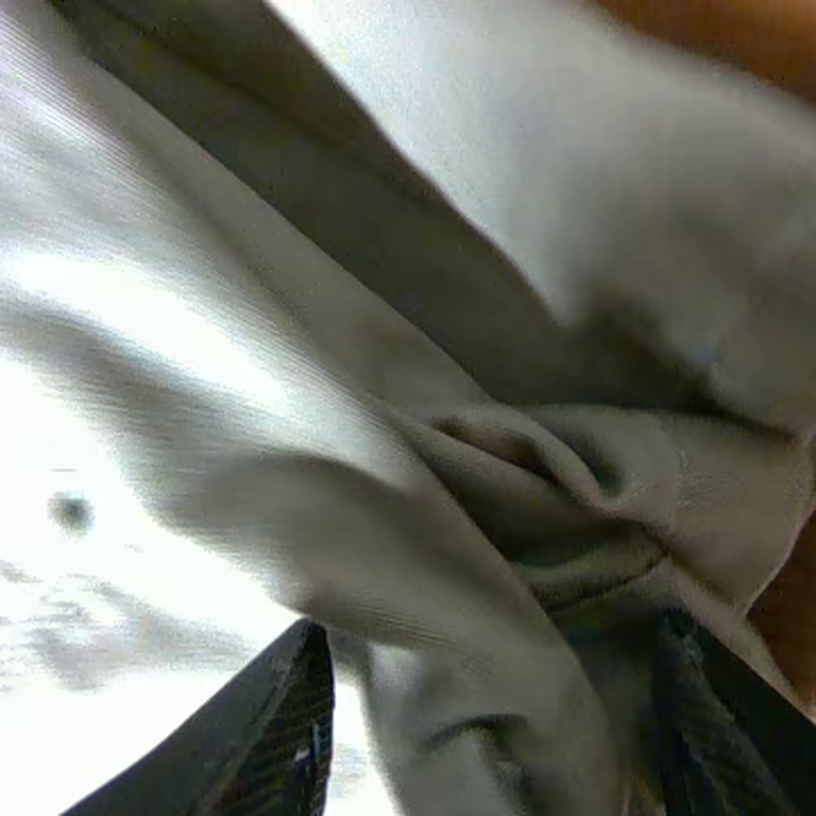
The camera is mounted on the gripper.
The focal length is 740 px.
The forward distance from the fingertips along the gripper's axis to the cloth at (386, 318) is 3.1 cm.
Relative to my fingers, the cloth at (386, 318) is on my left.
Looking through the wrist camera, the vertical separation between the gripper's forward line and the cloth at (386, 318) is 3.8 cm up.
